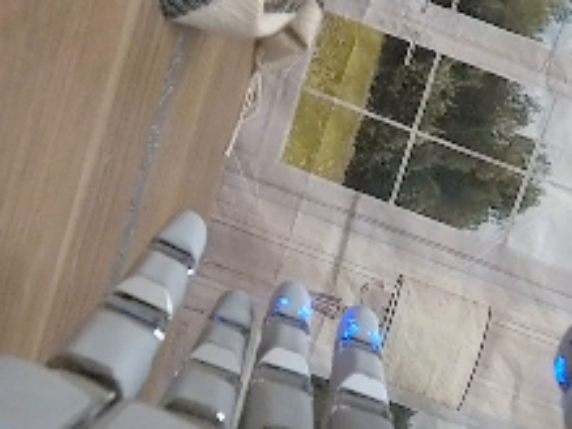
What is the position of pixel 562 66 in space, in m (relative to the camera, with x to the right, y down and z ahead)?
(0.293, -0.140, 0.610)

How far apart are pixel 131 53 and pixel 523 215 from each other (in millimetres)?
461

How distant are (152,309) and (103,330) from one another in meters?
0.02

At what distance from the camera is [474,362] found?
618 millimetres

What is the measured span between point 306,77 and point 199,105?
8.24 inches

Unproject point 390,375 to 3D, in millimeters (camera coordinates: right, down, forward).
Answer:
(118, 167, 623)

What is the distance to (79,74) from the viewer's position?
0.26 m

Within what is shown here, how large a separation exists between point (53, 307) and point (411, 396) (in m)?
0.44

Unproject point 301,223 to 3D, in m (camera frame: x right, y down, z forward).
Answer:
(0.020, 0.012, 0.636)

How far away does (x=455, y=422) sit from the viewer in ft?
2.03

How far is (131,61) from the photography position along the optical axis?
308 mm

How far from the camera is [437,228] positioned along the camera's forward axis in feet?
2.05

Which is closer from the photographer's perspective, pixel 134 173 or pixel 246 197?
pixel 134 173

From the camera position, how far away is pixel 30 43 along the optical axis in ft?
0.72

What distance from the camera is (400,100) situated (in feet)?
2.07

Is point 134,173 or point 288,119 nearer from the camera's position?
point 134,173

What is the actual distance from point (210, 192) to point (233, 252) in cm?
8.3

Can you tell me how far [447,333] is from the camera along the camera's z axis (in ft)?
2.03

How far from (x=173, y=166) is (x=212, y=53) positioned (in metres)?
0.08

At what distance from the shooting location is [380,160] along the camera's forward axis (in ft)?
2.07
